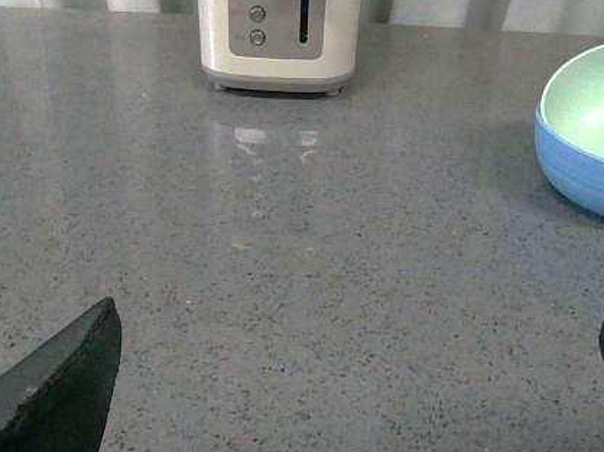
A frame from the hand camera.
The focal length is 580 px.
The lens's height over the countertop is 216mm.
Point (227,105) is 0mm above the countertop.
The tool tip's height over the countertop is 144mm.
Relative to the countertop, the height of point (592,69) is 79mm.
